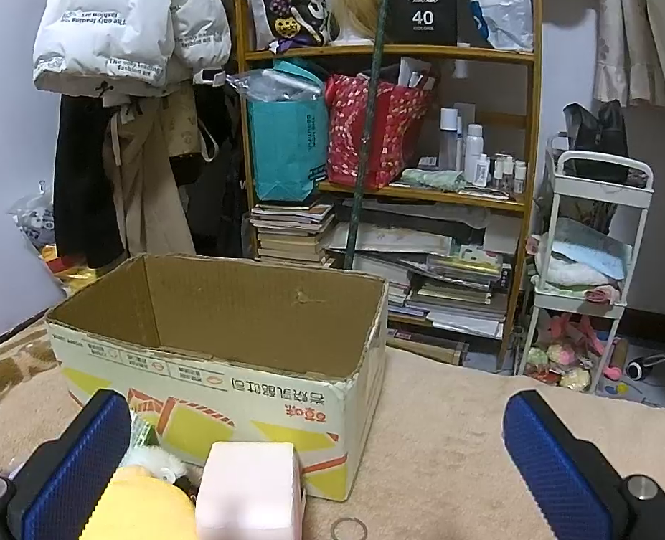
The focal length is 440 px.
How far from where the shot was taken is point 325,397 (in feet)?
0.799

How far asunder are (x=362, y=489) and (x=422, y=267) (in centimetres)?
79.7

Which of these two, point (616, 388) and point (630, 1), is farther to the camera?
point (616, 388)

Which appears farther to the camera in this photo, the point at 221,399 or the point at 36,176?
the point at 36,176

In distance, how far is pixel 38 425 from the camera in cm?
32.3

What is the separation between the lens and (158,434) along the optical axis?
0.303 metres

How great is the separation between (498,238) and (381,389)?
0.722 meters

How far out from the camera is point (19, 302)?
1100mm

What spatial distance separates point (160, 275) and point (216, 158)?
0.838 meters

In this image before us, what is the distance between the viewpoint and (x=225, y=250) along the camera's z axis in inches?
49.28

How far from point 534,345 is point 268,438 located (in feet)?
2.882

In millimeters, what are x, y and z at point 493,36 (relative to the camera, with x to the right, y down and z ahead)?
(339, -484, 791)

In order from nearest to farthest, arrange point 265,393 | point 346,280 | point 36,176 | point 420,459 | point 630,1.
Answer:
1. point 265,393
2. point 420,459
3. point 346,280
4. point 630,1
5. point 36,176

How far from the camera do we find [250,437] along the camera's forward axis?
0.273m

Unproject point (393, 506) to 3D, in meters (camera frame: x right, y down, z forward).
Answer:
(0.044, 0.168, 0.282)

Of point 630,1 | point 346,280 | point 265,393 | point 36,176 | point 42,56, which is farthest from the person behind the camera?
point 36,176

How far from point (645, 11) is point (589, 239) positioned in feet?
1.881

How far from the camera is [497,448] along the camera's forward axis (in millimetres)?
325

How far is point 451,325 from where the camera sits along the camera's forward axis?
1.046 metres

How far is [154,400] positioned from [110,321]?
125 millimetres

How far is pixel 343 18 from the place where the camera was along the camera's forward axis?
923 mm

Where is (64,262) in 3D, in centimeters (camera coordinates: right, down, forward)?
(-72.8, -1.8, 105.4)

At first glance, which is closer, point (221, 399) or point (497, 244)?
point (221, 399)
